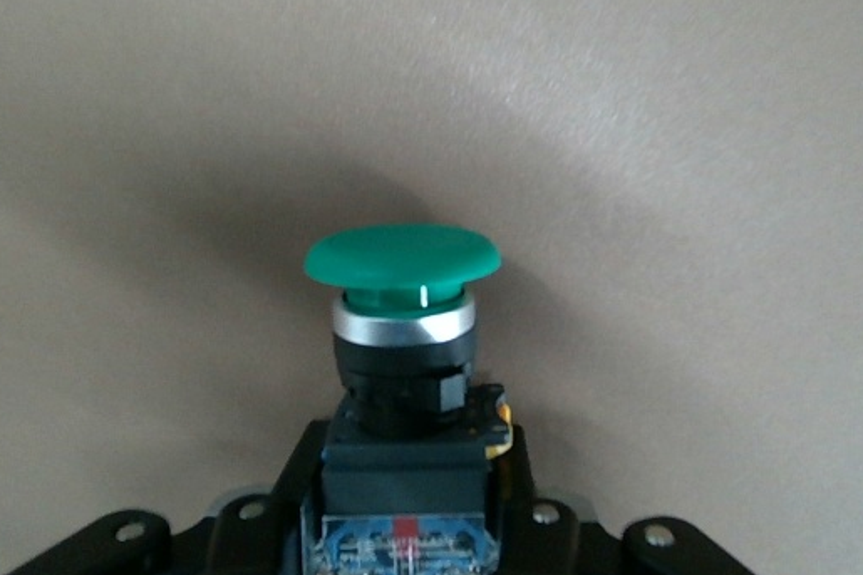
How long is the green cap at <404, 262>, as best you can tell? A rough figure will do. about 4 centimetres
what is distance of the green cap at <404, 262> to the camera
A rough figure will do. about 12 centimetres
